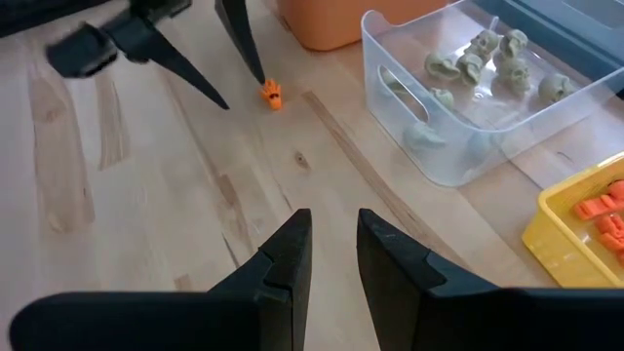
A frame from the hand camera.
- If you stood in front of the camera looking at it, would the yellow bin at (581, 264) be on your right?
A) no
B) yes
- A
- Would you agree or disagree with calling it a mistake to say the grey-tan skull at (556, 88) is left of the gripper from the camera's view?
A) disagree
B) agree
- B
